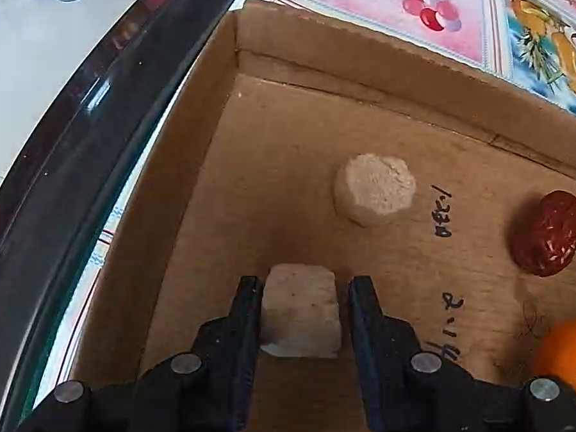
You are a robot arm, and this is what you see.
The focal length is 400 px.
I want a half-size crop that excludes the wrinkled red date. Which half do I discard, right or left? Right.
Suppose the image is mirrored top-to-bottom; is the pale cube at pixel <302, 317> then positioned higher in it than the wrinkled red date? Yes.
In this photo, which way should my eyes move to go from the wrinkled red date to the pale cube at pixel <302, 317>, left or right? Left.
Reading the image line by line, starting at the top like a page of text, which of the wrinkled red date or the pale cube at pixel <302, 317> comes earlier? The wrinkled red date.
